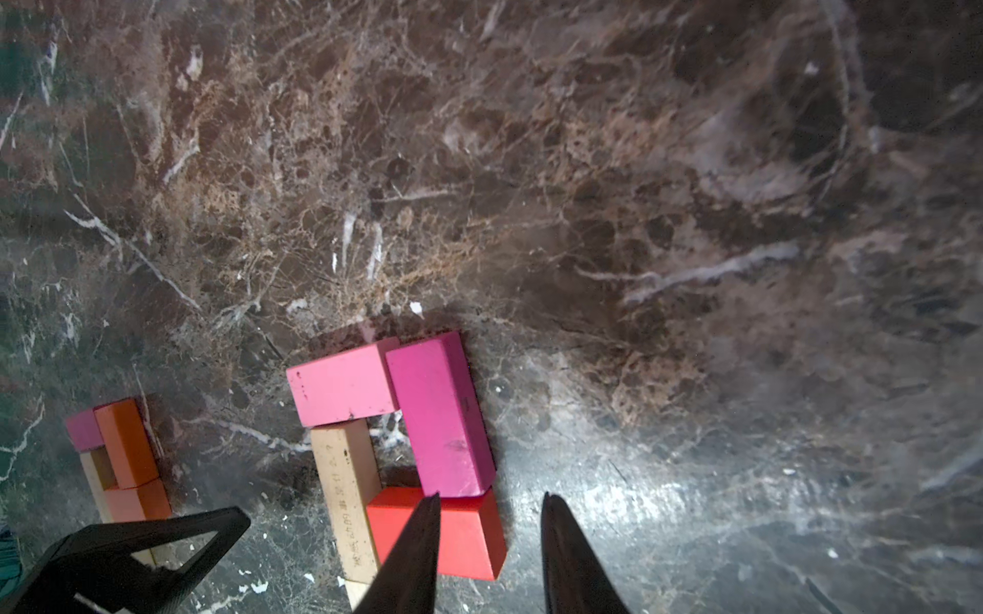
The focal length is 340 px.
The orange block length? Reply in plain English.
=> 6.2 cm end to end.
In this picture, how far from the camera is the orange block? Reply in plain English.
=> Its depth is about 25.6 cm.
